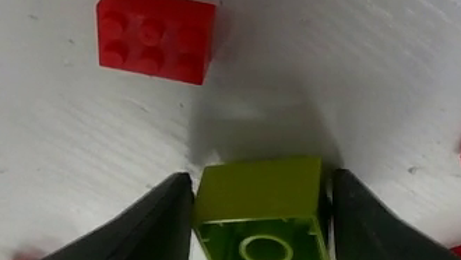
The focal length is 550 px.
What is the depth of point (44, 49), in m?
0.134
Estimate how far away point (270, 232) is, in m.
0.141
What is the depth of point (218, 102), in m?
0.139
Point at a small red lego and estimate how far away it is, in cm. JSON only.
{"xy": [152, 34], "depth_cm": 11.8}
